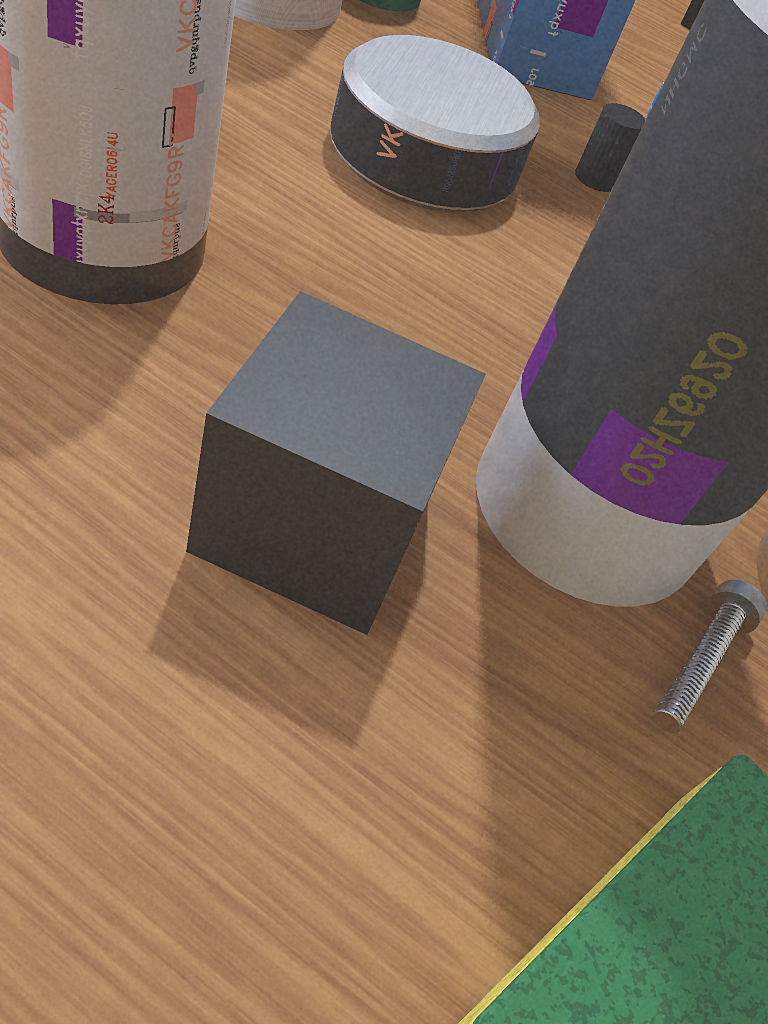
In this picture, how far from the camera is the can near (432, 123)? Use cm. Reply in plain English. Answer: Roughly 35.6 cm from the viewpoint.
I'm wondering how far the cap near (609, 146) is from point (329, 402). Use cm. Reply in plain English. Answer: About 26.2 cm apart.
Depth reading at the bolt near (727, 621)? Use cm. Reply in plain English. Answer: 26.6 cm from the camera.
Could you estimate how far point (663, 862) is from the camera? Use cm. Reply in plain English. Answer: Point (663, 862) sits about 19.5 cm away.
